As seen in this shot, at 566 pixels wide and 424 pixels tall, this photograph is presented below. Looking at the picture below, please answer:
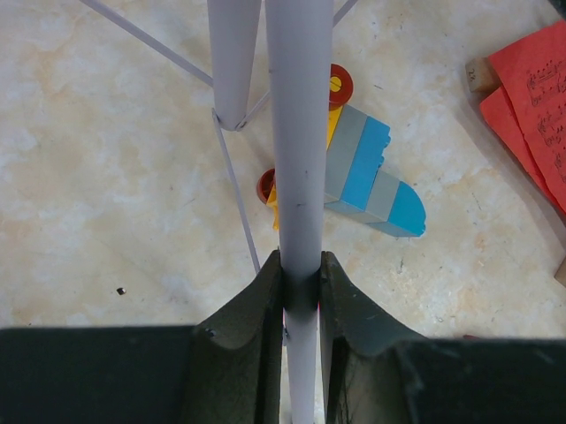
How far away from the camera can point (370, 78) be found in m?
0.31

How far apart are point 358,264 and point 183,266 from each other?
12.8 cm

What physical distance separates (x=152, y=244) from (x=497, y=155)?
0.938ft

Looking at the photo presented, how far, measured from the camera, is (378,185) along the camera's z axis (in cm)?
25.7

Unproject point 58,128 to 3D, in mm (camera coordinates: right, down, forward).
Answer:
(-154, -58, 270)

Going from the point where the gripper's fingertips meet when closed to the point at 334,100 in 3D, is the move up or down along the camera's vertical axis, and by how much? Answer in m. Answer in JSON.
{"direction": "up", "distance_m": 0.089}

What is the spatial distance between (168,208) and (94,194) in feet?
0.17

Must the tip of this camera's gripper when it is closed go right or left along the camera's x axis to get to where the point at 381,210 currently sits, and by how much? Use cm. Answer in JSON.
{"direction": "right", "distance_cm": 5.9}

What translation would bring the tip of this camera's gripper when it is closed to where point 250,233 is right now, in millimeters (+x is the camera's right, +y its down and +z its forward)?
(-31, -4, 130)

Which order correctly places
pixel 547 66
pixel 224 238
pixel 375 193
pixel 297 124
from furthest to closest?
pixel 547 66, pixel 224 238, pixel 375 193, pixel 297 124

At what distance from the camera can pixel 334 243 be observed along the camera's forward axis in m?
0.29

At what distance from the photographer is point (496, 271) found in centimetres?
30.2

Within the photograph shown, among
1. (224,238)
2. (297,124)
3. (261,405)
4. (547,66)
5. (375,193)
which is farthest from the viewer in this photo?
(547,66)

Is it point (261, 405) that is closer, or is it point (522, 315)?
point (261, 405)

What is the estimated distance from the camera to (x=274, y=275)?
0.384 feet

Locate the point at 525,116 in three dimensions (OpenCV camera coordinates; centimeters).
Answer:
(19.5, -7.7, 29.3)

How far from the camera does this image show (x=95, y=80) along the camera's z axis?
0.911 ft

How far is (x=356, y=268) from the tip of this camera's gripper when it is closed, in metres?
0.15

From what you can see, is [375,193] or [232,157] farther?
[232,157]

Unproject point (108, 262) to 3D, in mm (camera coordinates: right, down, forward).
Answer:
(-118, 34, 264)

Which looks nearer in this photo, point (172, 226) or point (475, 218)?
point (172, 226)

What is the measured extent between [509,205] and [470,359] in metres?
0.33

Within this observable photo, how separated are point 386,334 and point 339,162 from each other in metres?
0.19

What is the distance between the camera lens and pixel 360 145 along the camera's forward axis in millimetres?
255

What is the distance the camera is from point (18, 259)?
257mm

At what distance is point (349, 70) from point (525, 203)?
187 mm

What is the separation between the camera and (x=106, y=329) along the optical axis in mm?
35
